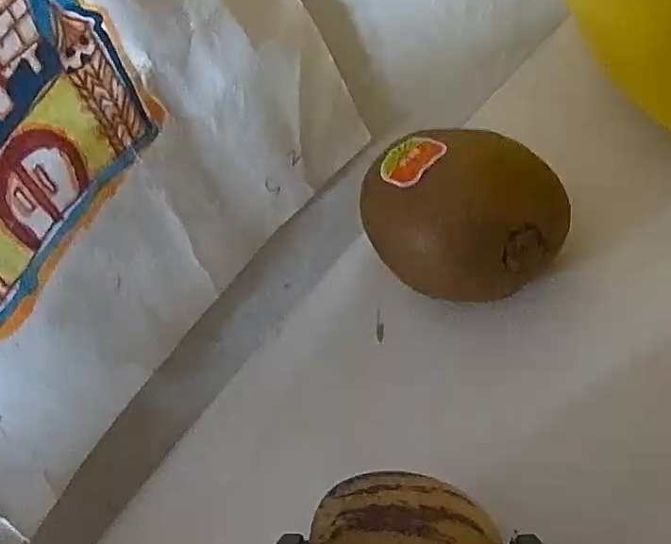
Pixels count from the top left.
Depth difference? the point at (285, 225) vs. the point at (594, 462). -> 7.0 cm.
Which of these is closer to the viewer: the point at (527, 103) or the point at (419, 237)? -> The point at (419, 237).
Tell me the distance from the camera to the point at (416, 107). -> 25.8 cm.
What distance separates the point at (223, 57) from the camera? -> 20.0 cm.
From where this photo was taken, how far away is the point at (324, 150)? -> 23.7 cm.
